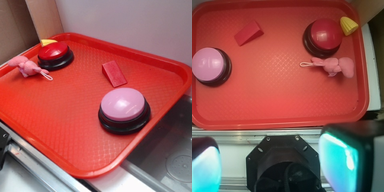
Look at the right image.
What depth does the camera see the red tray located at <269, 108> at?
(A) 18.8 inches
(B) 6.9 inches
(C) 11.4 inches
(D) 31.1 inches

(C)

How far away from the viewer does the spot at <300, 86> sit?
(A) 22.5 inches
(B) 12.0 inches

(B)

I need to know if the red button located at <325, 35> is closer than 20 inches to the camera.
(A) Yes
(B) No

(A)

